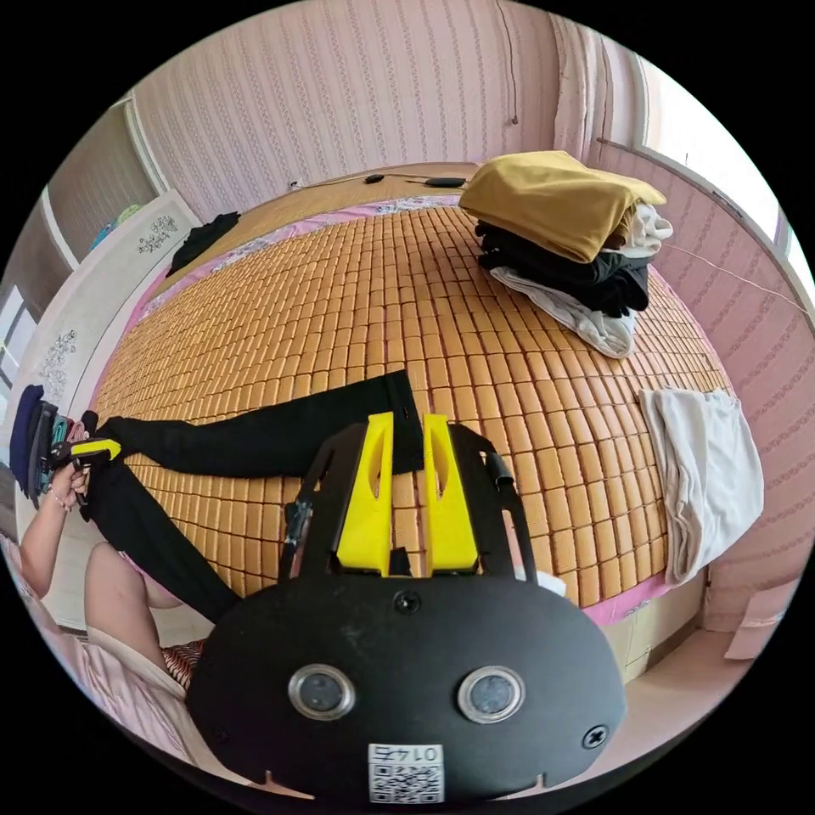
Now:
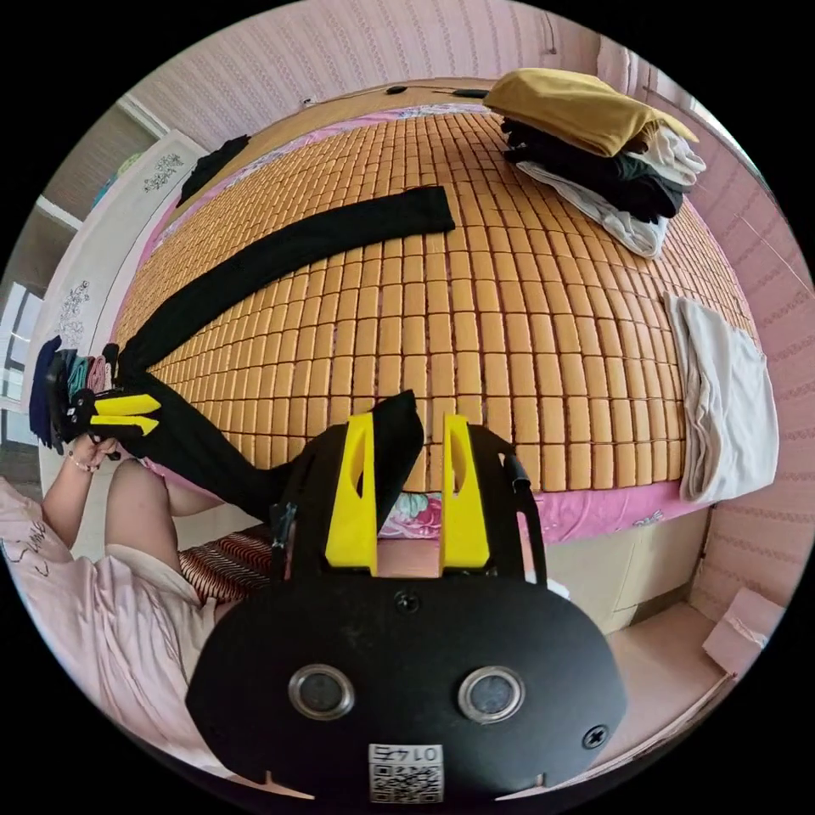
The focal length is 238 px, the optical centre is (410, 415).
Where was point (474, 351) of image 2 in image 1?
hidden
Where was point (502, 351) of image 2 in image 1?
hidden
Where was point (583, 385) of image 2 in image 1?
[568, 517]
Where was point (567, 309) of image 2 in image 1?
[549, 442]
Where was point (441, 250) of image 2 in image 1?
[423, 386]
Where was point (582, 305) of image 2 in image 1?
[563, 433]
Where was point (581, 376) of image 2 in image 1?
[566, 509]
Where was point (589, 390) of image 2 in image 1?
[573, 521]
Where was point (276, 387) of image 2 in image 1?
[260, 527]
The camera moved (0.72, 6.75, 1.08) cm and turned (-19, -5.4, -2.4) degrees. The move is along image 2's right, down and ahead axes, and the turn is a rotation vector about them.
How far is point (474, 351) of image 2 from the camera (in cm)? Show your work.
Match in image 1: hidden, so can't triangulate
Depth ≈ 20.7 cm
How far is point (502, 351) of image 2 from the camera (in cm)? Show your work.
Match in image 1: hidden, so can't triangulate
Depth ≈ 20.2 cm
